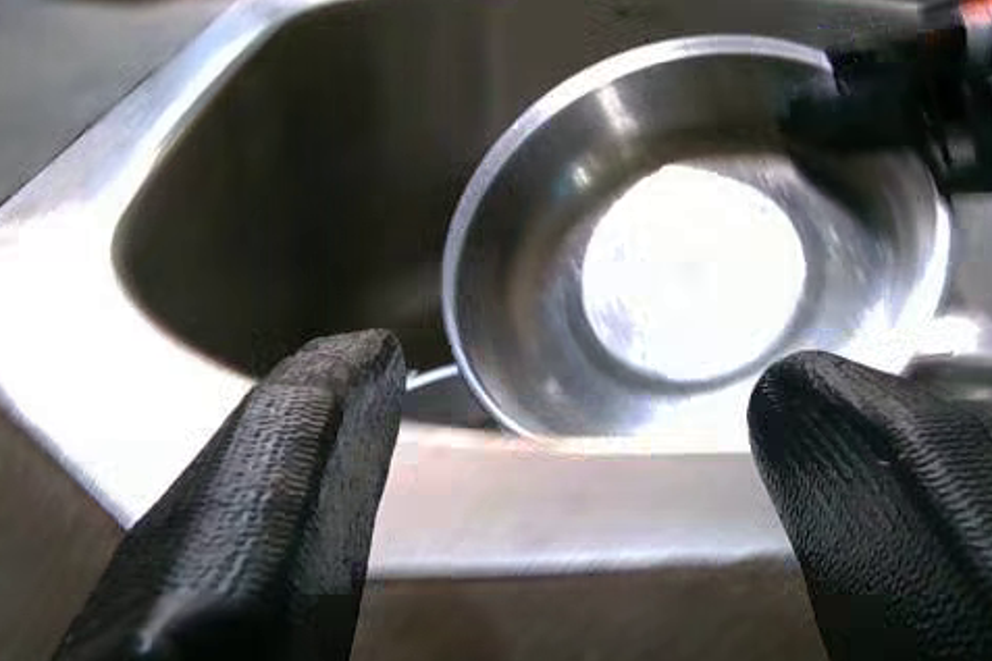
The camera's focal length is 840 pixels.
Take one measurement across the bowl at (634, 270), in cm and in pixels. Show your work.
Physical span ~ 14.8 cm
Edges: (456, 355), (883, 153)
Apparent span = sqrt((883 - 456)**2 + (355 - 153)**2) = 472 px
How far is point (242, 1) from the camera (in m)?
0.427
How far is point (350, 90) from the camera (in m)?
0.456
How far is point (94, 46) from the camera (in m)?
0.340
